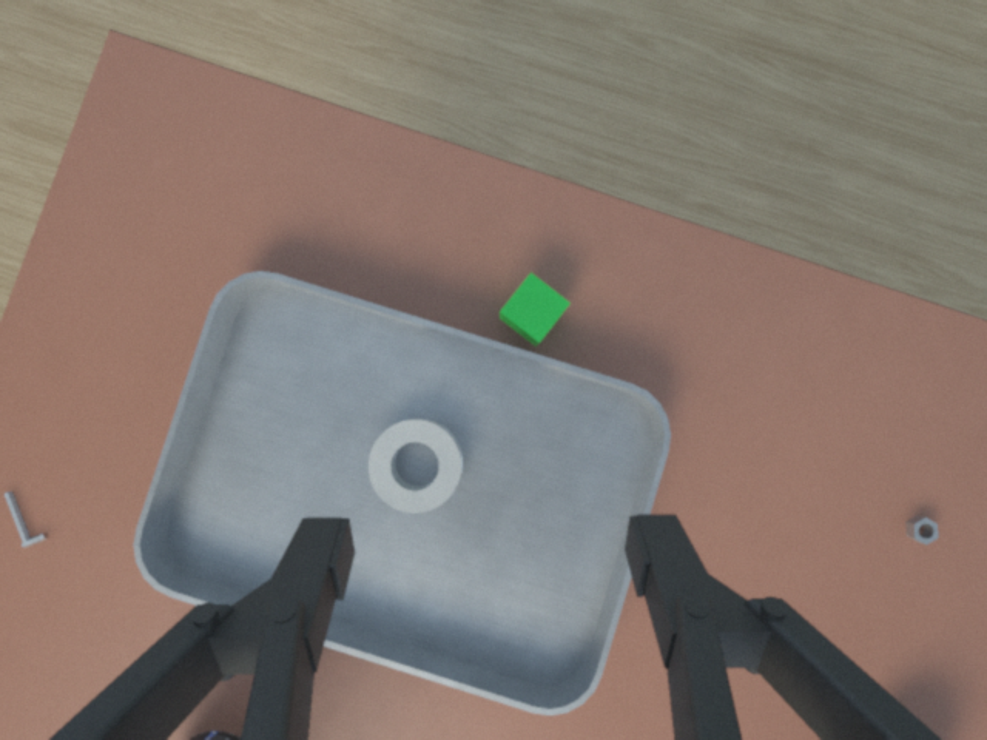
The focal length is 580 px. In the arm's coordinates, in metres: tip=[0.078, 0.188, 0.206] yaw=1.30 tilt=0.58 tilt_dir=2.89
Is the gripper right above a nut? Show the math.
Nut: at (915, 526)
Where the gripper would land: (492, 442)
Error right in the picture ≈ 0.286 m
Error up in the picture ≈ -0.058 m
Picture right, in the arm's axes = (cos(yaw), sin(yaw)) = (cos(1.30), sin(1.30)) = (0.267, 0.964)
Picture up, in the arm's axes = (-sin(yaw), cos(yaw)) = (-0.964, 0.267)
Move = error right × picture right + error up × picture up = 0.286 × (0.267, 0.964) + (-0.058) × (-0.964, 0.267) = (0.132, 0.260) m
New position = tip + move = (0.078, 0.188) + (0.132, 0.260) = (0.210, 0.448) m
Distance to move = √(0.132² + 0.260²) = 0.292 m
Lined up (within 0.02 m)? 0.292 ≥ 0.02, so no
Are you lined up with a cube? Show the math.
Cube: at (534, 309)
Where the gripper would land: (492, 442)
Error right in the picture ≈ 0.027 m
Error up in the picture ≈ 0.089 m
Picture right, in the arm's axes = (cos(yaw), sin(yaw)) = (cos(1.30), sin(1.30)) = (0.267, 0.964)
Picture up, in the arm's axes = (-sin(yaw), cos(yaw)) = (-0.964, 0.267)
Move = error right × picture right + error up × picture up = 0.027 × (0.267, 0.964) + 0.089 × (-0.964, 0.267) = (-0.079, 0.050) m
New position = tip + move = (0.078, 0.188) + (-0.079, 0.050) = (-0.001, 0.238) m
Distance to move = √((-0.079)² + 0.050²) = 0.093 m
Lined up (within 0.02 m)? 0.093 ≥ 0.02, so no
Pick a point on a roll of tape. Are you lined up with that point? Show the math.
Roll of tape: at (400, 487)
Where the gripper would land: (492, 442)
Error right in the picture ≈ -0.061 m
Error up in the picture ≈ -0.027 m
Picture right, in the arm's axes = (cos(yaw), sin(yaw)) = (cos(1.30), sin(1.30)) = (0.267, 0.964)
Picture up, in the arm's axes = (-sin(yaw), cos(yaw)) = (-0.964, 0.267)
Move = error right × picture right + error up × picture up = -0.061 × (0.267, 0.964) + (-0.027) × (-0.964, 0.267) = (0.010, -0.066) m
New position = tip + move = (0.078, 0.188) + (0.010, -0.066) = (0.088, 0.122) m
Distance to move = √(0.010² + (-0.066)²) = 0.067 m
Lined up (within 0.02 m)? 0.067 ≥ 0.02, so no
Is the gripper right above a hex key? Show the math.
Hex key: at (22, 524)
Where the gripper would land: (492, 442)
Error right in the picture ≈ -0.324 m
Error up in the picture ≈ -0.055 m
Picture right, in the arm's axes = (cos(yaw), sin(yaw)) = (cos(1.30), sin(1.30)) = (0.267, 0.964)
Picture up, in the arm's axes = (-sin(yaw), cos(yaw)) = (-0.964, 0.267)
Move = error right × picture right + error up × picture up = -0.324 × (0.267, 0.964) + (-0.055) × (-0.964, 0.267) = (-0.033, -0.327) m
New position = tip + move = (0.078, 0.188) + (-0.033, -0.327) = (0.045, -0.139) m
Distance to move = √((-0.033)² + (-0.327)²) = 0.329 m
Lined up (within 0.02 m)? 0.329 ≥ 0.02, so no
